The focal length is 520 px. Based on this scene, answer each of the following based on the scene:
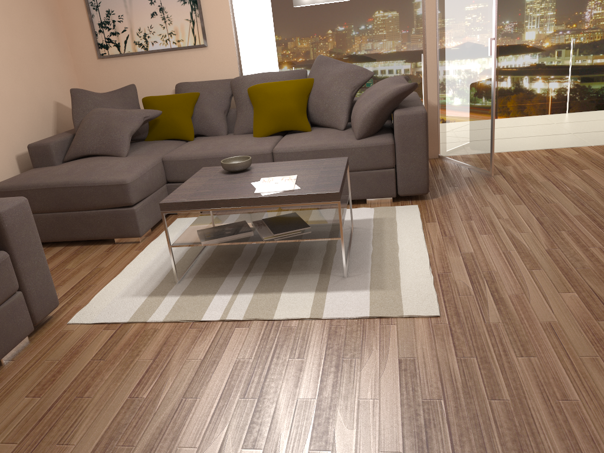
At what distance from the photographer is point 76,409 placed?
2.31 meters

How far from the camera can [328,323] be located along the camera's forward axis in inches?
108

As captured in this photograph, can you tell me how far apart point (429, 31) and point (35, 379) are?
15.1 feet

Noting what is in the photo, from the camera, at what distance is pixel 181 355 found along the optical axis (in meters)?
2.61

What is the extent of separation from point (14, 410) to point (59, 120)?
4.01m

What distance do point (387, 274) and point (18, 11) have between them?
4430 millimetres

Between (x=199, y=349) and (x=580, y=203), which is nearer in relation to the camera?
(x=199, y=349)

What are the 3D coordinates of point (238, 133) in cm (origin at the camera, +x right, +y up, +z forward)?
(-63, 92, 515)

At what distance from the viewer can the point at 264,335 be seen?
2708 millimetres

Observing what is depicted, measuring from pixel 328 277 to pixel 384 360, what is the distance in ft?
3.03

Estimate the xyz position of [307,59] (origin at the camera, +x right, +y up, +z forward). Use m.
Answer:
(0.06, 1.77, 5.55)

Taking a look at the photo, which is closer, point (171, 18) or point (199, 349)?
point (199, 349)

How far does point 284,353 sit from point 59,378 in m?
1.10

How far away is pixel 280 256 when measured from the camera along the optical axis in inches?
142

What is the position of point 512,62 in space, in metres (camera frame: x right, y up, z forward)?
(3.53, 2.75, 8.78)

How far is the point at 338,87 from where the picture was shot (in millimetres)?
4704

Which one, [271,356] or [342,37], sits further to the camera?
[342,37]

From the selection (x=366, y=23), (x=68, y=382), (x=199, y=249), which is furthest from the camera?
(x=366, y=23)

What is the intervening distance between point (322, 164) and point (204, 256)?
3.50 feet

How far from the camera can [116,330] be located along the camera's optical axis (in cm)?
293

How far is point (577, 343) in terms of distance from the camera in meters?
2.36

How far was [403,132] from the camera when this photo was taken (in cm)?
421

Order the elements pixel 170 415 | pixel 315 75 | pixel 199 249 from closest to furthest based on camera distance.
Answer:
pixel 170 415 < pixel 199 249 < pixel 315 75
